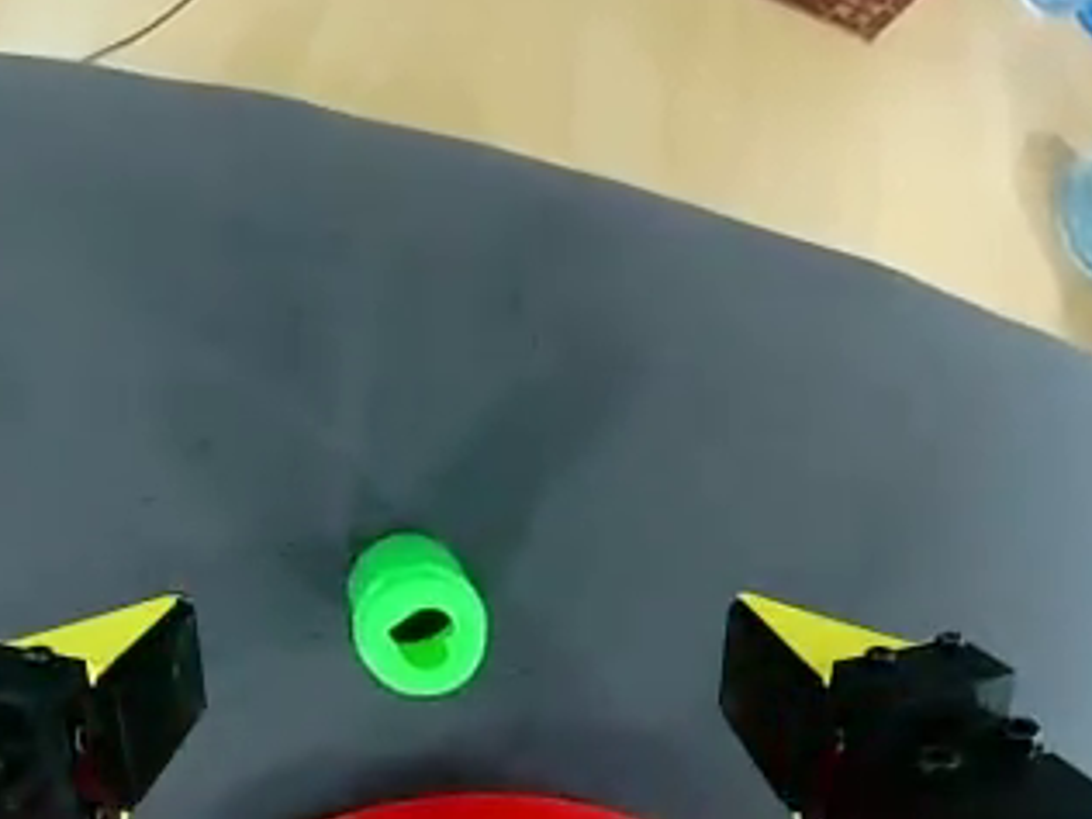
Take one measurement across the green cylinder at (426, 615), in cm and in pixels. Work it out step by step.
Actual size ≈ 2.4 cm
Edge pixels: (350, 615), (485, 615)
Size in the image = 485 - 350 = 135 px
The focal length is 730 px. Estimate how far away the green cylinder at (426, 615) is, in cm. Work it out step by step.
Depth = focal length · actual size / size in the image = 730 · 2.4 / 135 = 13.0 cm
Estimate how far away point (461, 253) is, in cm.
19.0
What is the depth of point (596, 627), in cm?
17.9
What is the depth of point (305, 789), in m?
0.161
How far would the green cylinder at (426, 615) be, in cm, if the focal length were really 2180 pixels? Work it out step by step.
Depth = focal length · actual size / size in the image = 2180 · 2.4 / 135 = 38.8 cm
